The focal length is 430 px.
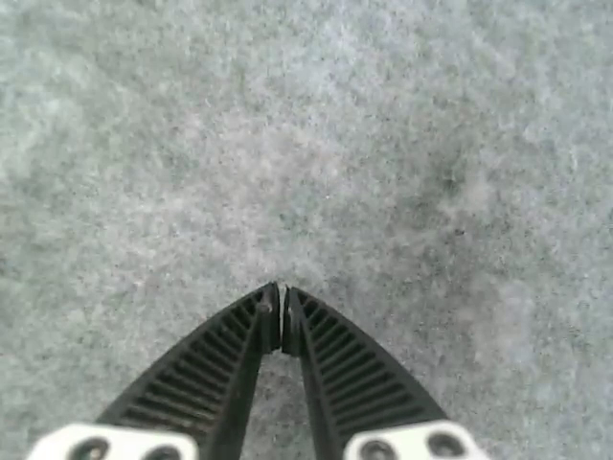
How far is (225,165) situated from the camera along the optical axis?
0.138 metres

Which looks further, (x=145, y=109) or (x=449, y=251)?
(x=449, y=251)

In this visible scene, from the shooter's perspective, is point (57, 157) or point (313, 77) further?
point (313, 77)

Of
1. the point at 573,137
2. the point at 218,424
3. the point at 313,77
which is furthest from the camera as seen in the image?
the point at 573,137

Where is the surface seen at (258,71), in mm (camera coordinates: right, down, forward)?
(-19, -53, 143)

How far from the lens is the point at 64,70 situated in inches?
5.04

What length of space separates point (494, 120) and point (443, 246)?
54mm

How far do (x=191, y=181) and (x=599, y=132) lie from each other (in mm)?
163

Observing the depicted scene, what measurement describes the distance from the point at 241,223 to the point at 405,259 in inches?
2.28

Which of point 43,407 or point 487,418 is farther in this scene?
point 487,418

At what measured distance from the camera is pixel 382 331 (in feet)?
0.482

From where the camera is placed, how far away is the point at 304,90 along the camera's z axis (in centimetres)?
14.7

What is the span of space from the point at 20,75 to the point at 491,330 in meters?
0.173

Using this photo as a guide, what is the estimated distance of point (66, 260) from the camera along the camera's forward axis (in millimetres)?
125

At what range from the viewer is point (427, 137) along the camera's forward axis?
0.157m

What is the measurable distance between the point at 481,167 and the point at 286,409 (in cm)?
11.0

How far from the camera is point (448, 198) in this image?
15.7 cm

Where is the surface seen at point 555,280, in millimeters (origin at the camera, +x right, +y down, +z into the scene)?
(92, 19, 167)

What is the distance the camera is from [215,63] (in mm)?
140

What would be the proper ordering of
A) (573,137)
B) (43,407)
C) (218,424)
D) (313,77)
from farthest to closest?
1. (573,137)
2. (313,77)
3. (43,407)
4. (218,424)

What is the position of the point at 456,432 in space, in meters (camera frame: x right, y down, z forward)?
(0.024, 0.034, 0.073)

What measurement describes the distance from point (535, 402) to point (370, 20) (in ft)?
0.500

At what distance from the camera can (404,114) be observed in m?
0.155
